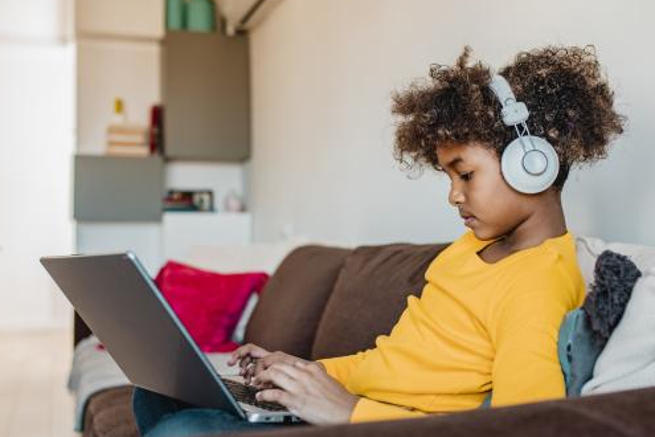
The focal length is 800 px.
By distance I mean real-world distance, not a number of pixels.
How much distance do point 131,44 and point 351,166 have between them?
9.42 feet

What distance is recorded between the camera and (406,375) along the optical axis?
47.6 inches

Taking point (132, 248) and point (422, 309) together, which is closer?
point (422, 309)

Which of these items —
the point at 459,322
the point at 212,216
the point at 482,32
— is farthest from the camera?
the point at 212,216

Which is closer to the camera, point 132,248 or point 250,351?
point 250,351

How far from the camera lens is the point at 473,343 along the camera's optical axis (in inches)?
44.8

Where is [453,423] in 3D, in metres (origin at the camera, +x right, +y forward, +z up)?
(0.10, 0.61, -0.16)

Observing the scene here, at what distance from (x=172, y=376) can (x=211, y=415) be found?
82 mm

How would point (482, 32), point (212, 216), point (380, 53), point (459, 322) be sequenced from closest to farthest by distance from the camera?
point (459, 322) → point (482, 32) → point (380, 53) → point (212, 216)

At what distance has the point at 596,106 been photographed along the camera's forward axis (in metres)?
1.19

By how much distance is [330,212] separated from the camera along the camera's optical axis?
10.7ft

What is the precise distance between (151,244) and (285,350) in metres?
2.98

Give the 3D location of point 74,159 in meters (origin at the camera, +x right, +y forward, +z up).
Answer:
(-1.49, 4.76, 0.35)

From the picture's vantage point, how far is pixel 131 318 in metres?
1.11

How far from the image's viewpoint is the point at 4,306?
21.8 feet

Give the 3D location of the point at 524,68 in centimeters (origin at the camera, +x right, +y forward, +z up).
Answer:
(30, 122, 23)

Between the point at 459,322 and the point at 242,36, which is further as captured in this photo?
the point at 242,36

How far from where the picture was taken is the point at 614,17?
1506 mm

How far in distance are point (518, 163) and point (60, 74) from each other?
246 inches

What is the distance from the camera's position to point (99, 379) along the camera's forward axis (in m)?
2.37

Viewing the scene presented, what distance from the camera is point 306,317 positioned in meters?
2.30

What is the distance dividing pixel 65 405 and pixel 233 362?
9.03 ft

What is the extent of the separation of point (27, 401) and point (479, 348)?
333 centimetres
